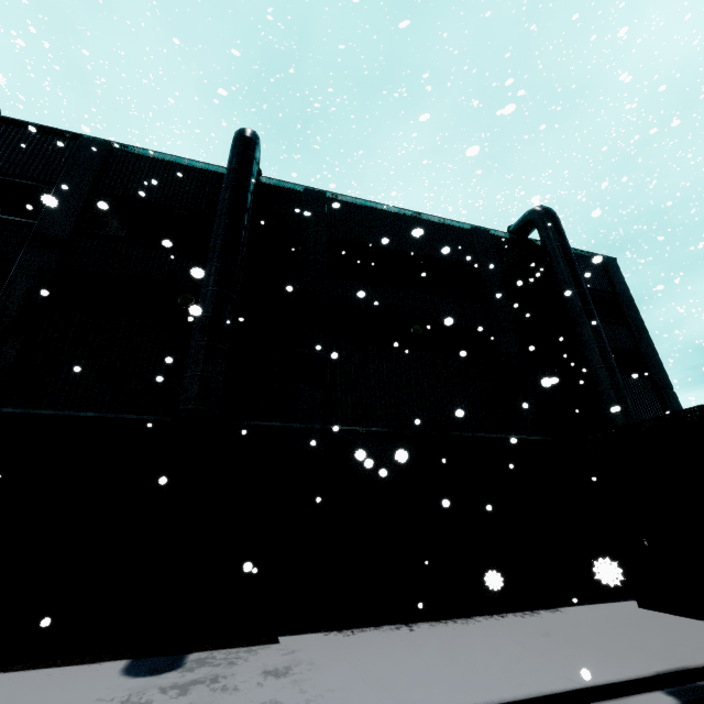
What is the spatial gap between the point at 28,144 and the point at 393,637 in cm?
1844

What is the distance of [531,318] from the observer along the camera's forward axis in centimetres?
1542

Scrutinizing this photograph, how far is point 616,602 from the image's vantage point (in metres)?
10.7

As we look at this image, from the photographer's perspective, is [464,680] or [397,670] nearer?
[464,680]

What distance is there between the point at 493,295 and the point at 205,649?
1471 centimetres

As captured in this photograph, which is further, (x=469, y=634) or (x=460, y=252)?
(x=460, y=252)

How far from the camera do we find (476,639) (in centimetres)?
752

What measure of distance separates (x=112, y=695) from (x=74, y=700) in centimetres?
51

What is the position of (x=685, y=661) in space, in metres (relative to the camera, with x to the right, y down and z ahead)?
(5.72, 5.30, 6.03)

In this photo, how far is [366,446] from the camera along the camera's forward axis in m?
10.8

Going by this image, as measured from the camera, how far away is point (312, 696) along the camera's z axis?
5.16m

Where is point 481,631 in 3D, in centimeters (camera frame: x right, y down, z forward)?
(296, 641, 805)

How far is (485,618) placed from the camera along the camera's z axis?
9156mm

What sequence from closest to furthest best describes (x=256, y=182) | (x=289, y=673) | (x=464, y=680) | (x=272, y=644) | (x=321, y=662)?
(x=464, y=680)
(x=289, y=673)
(x=321, y=662)
(x=272, y=644)
(x=256, y=182)

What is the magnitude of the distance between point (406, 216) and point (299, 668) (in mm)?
15655

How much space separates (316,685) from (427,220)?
52.9 ft

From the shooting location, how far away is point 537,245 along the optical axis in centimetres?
1788

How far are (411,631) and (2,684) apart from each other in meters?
7.60

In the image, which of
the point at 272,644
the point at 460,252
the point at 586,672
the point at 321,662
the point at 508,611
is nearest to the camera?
the point at 586,672

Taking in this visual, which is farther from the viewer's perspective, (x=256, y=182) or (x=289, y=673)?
(x=256, y=182)

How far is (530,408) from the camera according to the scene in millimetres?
12977

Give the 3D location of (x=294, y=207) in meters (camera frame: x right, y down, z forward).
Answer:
(-2.34, -5.86, 14.25)

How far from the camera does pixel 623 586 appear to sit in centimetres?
1121
